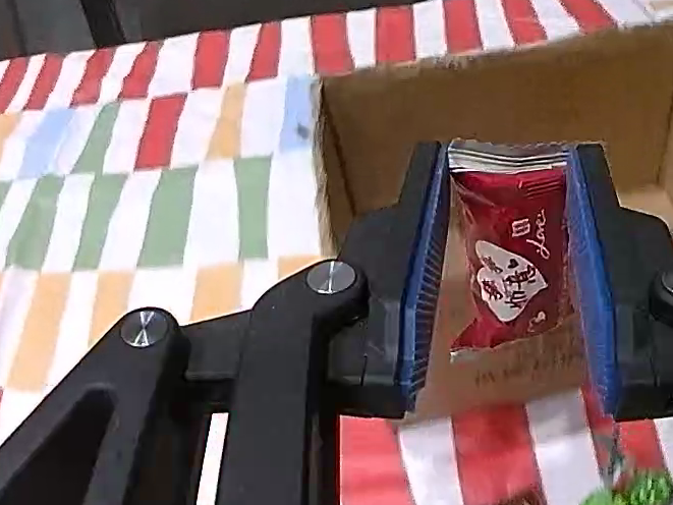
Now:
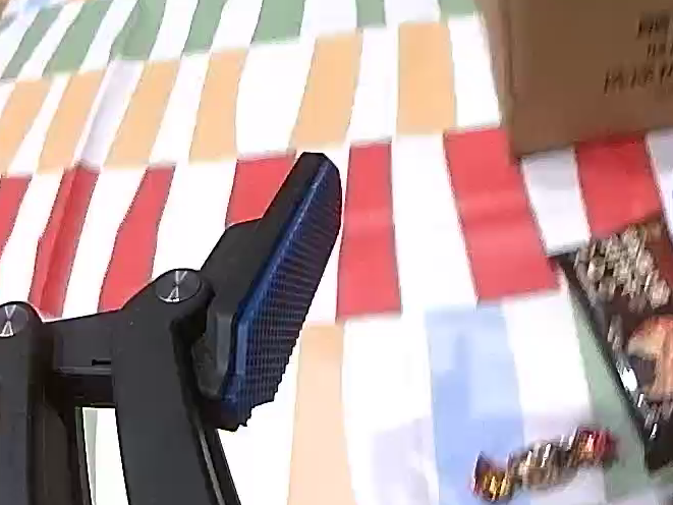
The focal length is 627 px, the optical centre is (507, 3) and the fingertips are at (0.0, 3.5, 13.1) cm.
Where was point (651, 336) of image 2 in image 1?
out of view
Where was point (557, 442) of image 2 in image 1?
out of view
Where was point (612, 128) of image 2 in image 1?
[490, 398]
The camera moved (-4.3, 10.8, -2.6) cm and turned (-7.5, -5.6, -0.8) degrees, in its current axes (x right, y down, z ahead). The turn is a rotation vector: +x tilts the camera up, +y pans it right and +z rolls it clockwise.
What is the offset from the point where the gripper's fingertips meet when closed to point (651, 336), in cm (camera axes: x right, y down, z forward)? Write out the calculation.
Same point in image 1: out of view, so can't triangulate
Depth ≈ 24.5 cm
Right of the camera ≈ 6.4 cm
Down from the camera ≈ 14.8 cm
From the fingertips = (right, down, depth) − fingertips = (6.4, 14.8, 24.5) − (0.0, 3.5, 13.1) = (6.4, 11.3, 11.4) cm
If I closed now, would that point be between the fingertips? no
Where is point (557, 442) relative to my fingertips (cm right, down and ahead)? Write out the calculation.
Same point in image 1: out of view, so can't triangulate
Depth ≈ 21.2 cm
Right of the camera ≈ 2.1 cm
Down from the camera ≈ 18.1 cm
From the fingertips = (right, down, depth) − fingertips = (2.1, 18.1, 21.2) − (0.0, 3.5, 13.1) = (2.1, 14.6, 8.1) cm
If I closed now, would that point be between the fingertips? no
